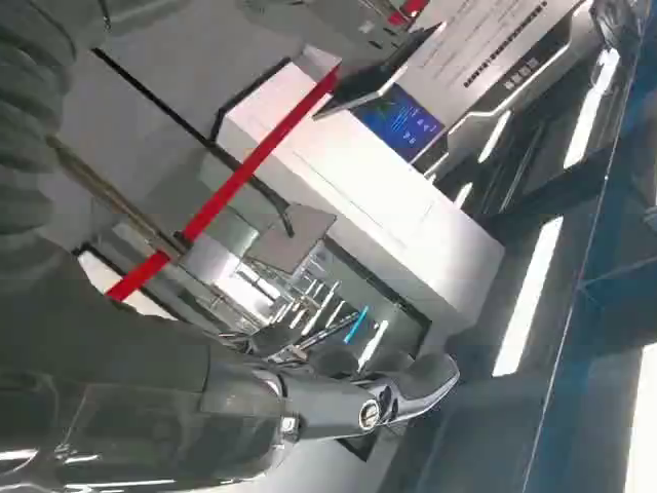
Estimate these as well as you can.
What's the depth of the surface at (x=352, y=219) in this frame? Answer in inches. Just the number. 131.7
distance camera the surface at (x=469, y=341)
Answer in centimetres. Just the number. 321.1
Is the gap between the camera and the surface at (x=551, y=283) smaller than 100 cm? Nope
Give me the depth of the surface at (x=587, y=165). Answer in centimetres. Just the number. 324.4
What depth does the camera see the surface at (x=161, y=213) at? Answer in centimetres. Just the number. 306.9
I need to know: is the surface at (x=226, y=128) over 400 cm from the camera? Nope
